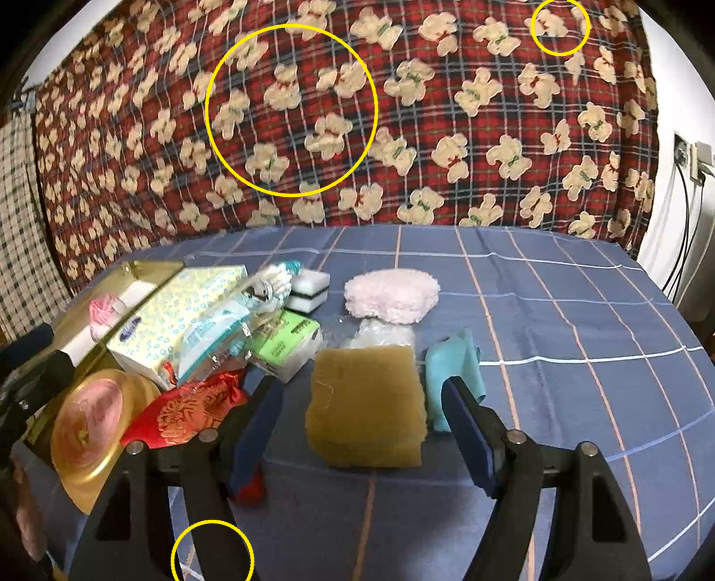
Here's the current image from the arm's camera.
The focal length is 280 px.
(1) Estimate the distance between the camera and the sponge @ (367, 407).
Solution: 5.1 inches, roughly.
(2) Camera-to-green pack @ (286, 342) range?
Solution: 7.5 inches or so.
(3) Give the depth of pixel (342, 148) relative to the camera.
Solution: 14.4 inches or so.
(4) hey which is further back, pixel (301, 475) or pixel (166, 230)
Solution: Pixel (166, 230) is the more distant one.
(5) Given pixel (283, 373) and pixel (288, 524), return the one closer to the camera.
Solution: Should be pixel (288, 524).
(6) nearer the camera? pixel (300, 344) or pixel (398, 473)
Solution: Pixel (398, 473).
